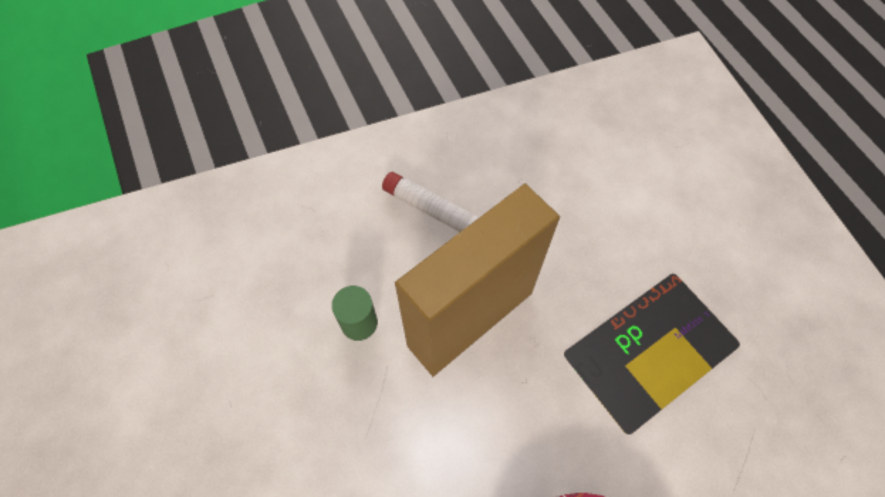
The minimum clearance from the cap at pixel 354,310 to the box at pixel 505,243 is 2.0 cm.
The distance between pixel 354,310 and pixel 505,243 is 9.7 cm.
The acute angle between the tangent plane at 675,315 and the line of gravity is 90 degrees.
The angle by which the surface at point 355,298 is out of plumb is 90 degrees.
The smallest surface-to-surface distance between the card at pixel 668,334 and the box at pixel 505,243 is 3.6 cm.
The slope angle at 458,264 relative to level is 0 degrees.
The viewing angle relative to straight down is 26 degrees.
